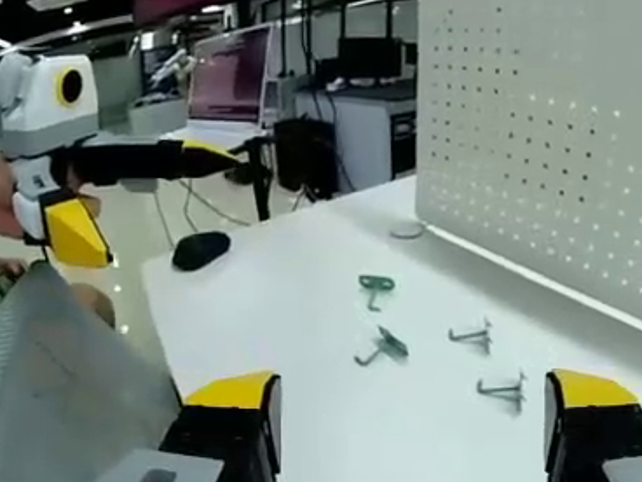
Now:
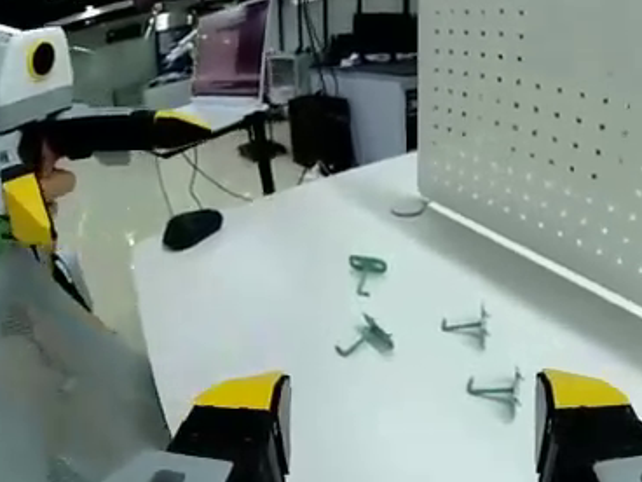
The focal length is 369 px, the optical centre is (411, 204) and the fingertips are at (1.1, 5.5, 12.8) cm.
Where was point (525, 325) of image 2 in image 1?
[523, 333]
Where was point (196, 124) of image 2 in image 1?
[221, 154]
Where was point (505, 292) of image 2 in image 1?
[501, 305]
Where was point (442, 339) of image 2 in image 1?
[449, 348]
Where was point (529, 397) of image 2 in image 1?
[538, 396]
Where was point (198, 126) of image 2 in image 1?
[223, 156]
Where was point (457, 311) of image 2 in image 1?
[462, 322]
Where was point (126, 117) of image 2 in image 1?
[153, 147]
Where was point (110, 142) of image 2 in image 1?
[136, 169]
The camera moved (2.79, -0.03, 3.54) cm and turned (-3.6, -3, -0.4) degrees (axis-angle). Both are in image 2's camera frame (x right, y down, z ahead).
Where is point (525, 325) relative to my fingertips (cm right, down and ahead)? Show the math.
Same point in image 1: (523, 333)
Lens distortion: too large to triangulate
Estimated depth ~ 33.0 cm
Right of the camera ~ 11.0 cm
Down from the camera ~ 11.7 cm
From the fingertips = (right, down, depth) - fingertips = (11.0, 11.7, 33.0) - (1.1, 5.5, 12.8) = (9.9, 6.2, 20.2) cm
Would the fingertips close on that exact spot? no
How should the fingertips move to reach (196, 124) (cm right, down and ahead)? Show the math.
Same point in image 1: (221, 154)
Lens distortion: too large to triangulate
Estimated depth ~ 22.9 cm
Right of the camera ~ -15.5 cm
Down from the camera ~ -5.7 cm
From the fingertips = (right, down, depth) - fingertips = (-15.5, -5.7, 22.9) - (1.1, 5.5, 12.8) = (-16.6, -11.2, 10.1) cm
Would the fingertips close on that exact spot? no
